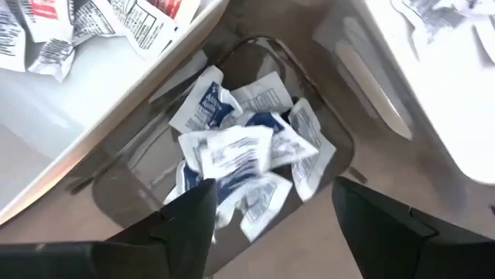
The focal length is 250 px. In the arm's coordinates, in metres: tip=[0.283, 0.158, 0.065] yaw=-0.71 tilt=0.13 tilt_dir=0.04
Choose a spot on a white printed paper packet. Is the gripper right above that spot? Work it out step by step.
White printed paper packet: pixel (232, 152)
Where the gripper would land: (258, 153)
Error right in the picture ≈ -0.016 m
Error up in the picture ≈ 0.001 m
Picture right, in the arm's axes = (cos(yaw), sin(yaw)) = (cos(-0.71), sin(-0.71)) = (0.758, -0.652)
Picture up, in the arm's axes = (-sin(yaw), cos(yaw)) = (0.652, 0.758)
Move = error right × picture right + error up × picture up = -0.016 × (0.758, -0.652) + 0.001 × (0.652, 0.758) = (-0.011, 0.011) m
New position = tip + move = (0.283, 0.158) + (-0.011, 0.011) = (0.272, 0.169) m
Distance to move = √((-0.011)² + 0.011²) = 0.016 m
Lined up (within 0.02 m)? 0.016 < 0.02, so yes
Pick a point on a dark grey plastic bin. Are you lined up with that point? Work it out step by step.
Dark grey plastic bin: pixel (124, 187)
Where the gripper would land: (258, 153)
Error right in the picture ≈ -0.094 m
Error up in the picture ≈ -0.030 m
Picture right, in the arm's axes = (cos(yaw), sin(yaw)) = (cos(-0.71), sin(-0.71)) = (0.758, -0.652)
Picture up, in the arm's axes = (-sin(yaw), cos(yaw)) = (0.652, 0.758)
Move = error right × picture right + error up × picture up = -0.094 × (0.758, -0.652) + (-0.030) × (0.652, 0.758) = (-0.091, 0.039) m
New position = tip + move = (0.283, 0.158) + (-0.091, 0.039) = (0.192, 0.197) m
Distance to move = √((-0.091)² + 0.039²) = 0.099 m
Lined up (within 0.02 m)? 0.099 ≥ 0.02, so no
